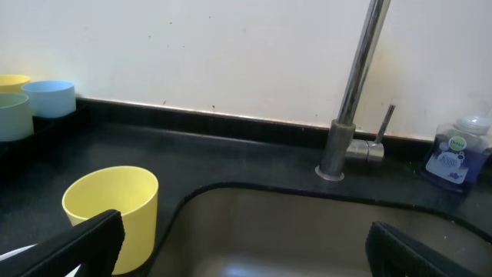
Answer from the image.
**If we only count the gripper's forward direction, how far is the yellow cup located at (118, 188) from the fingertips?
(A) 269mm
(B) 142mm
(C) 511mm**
(B) 142mm

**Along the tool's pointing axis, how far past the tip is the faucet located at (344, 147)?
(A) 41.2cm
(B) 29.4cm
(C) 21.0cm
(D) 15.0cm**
(B) 29.4cm

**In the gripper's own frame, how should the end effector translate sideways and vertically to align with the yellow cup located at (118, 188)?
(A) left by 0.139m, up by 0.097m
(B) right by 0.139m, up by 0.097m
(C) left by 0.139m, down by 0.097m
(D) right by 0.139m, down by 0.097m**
(C) left by 0.139m, down by 0.097m

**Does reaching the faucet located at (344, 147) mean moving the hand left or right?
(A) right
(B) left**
(A) right

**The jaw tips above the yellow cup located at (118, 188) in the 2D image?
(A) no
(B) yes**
(A) no

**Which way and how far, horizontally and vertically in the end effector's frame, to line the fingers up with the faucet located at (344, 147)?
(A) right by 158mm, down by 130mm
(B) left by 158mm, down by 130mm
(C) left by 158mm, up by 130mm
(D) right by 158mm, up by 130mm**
(A) right by 158mm, down by 130mm

